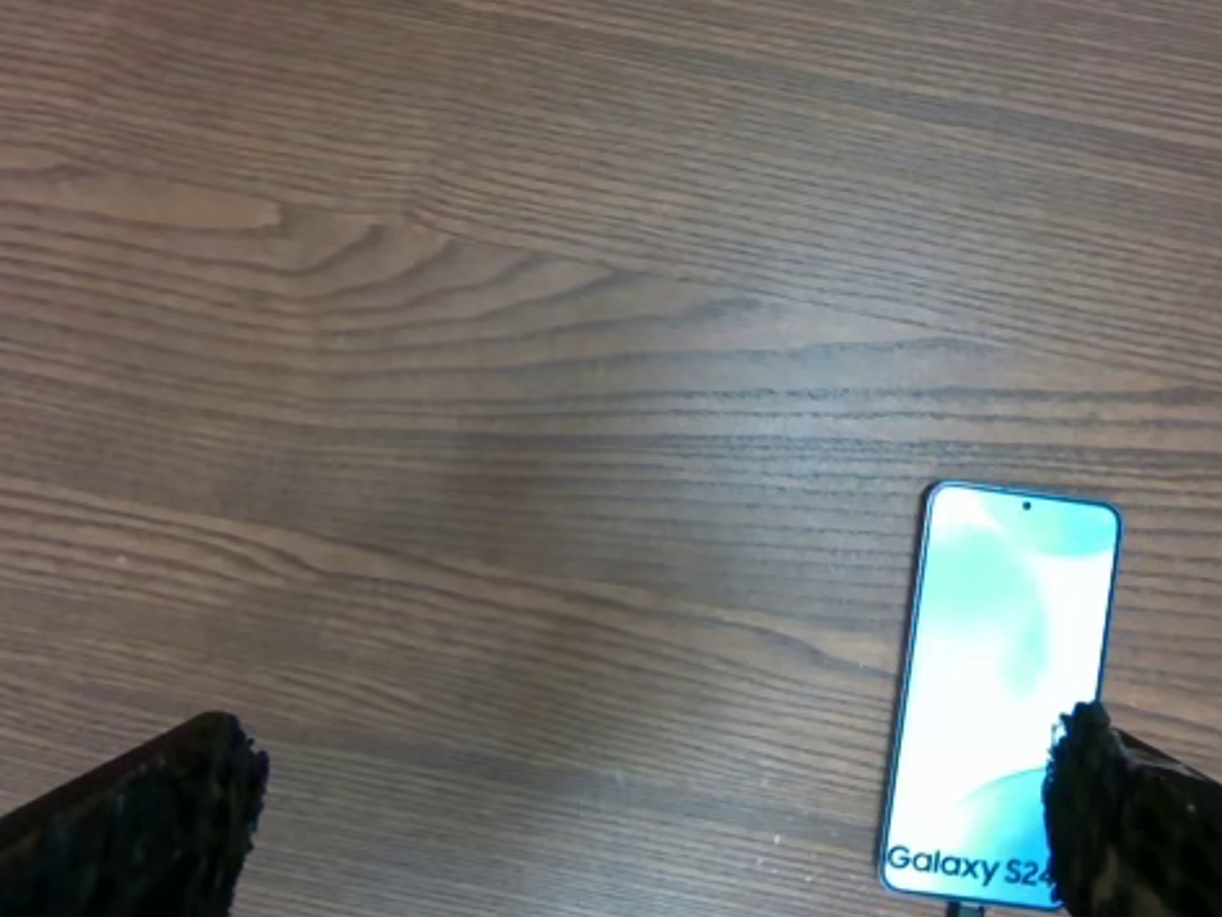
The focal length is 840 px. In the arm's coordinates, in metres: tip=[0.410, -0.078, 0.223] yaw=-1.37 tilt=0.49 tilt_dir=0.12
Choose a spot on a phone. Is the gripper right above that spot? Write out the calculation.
Phone: pixel (1016, 566)
Spot straight below the gripper: (636, 569)
Gap right in the picture ≈ 0.144 m
Gap up in the picture ≈ 0.002 m
Picture right, in the arm's axes = (cos(yaw), sin(yaw)) = (cos(-1.37), sin(-1.37)) = (0.199, -0.980)
Picture up, in the arm's axes = (-sin(yaw), cos(yaw)) = (0.980, 0.199)
Move = gap right * picture right + gap up * picture up = 0.144 * (0.199, -0.980) + 0.002 * (0.980, 0.199) = (0.031, -0.141) m
Goal = tip + move = (0.410, -0.078) + (0.031, -0.141) = (0.441, -0.219) m
Length of the move = sqrt(0.031^2 + (-0.141)^2) = 0.144 m
Lined up (within 0.02 m)? 0.144 >= 0.02, so no
